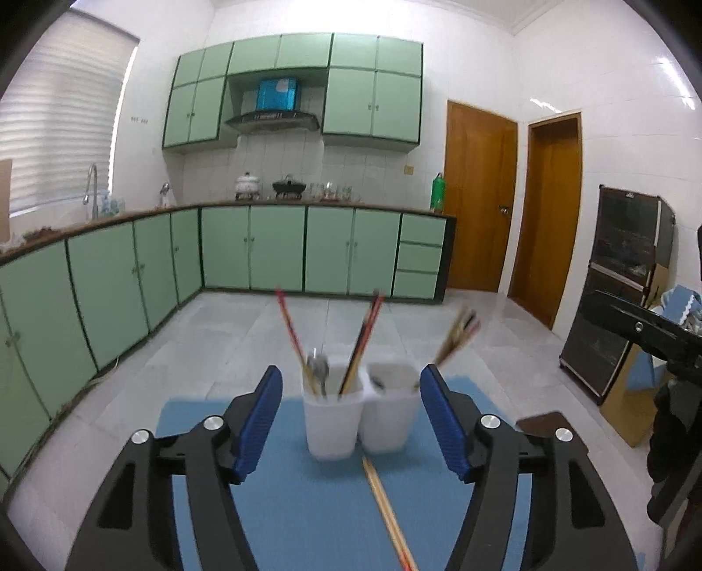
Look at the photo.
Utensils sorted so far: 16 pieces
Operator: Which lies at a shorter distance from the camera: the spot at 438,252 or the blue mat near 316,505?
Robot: the blue mat near 316,505
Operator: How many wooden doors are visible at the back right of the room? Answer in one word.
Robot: Two
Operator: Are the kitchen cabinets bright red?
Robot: No, the cabinets are green.
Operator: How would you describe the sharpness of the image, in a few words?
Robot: Slightly soft and blurry
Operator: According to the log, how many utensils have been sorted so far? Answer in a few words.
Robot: 16 pieces
